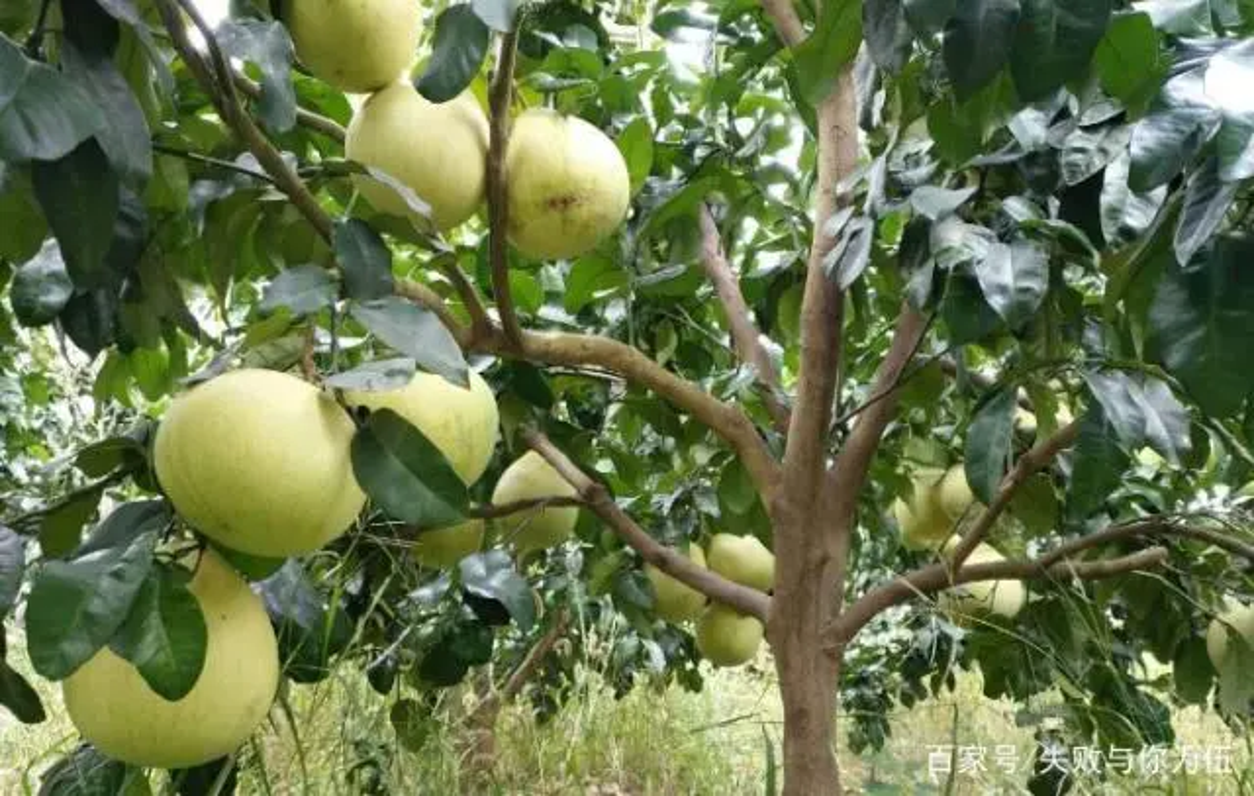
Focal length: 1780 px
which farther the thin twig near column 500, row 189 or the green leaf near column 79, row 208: the thin twig
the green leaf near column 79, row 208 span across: 0.2 ft
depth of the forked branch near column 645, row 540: 8.2 ft
